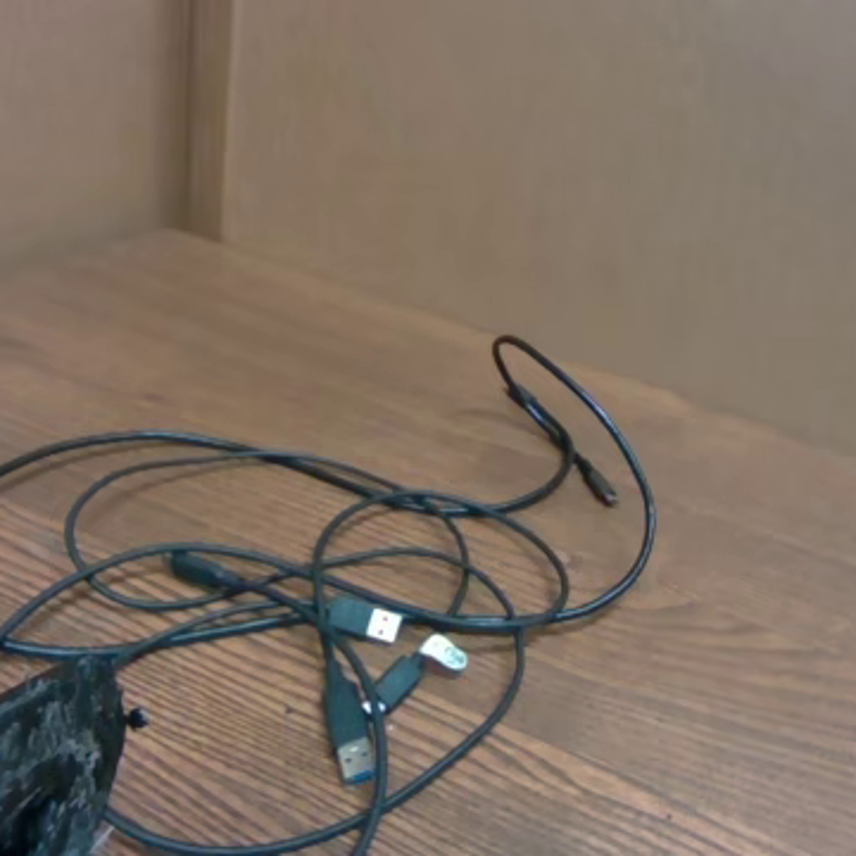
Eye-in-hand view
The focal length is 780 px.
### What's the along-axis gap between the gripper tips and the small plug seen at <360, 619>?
approx. 0.191 meters

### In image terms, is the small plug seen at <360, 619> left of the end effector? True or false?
true

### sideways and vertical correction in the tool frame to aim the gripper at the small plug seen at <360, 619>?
left: 0.063 meters / down: 0.146 meters

